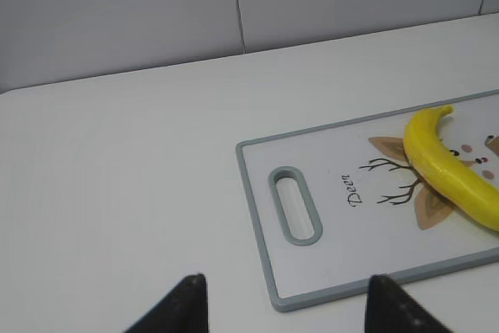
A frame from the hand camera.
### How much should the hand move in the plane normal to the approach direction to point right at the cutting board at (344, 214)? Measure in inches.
2.5 inches right, 4.0 inches down

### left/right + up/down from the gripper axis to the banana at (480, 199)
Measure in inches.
7.2 inches right, 2.8 inches down

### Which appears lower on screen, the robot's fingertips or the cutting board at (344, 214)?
the robot's fingertips

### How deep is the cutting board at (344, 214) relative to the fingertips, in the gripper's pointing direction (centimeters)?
30.5 centimeters

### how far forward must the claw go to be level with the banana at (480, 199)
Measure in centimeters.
27.0 centimeters

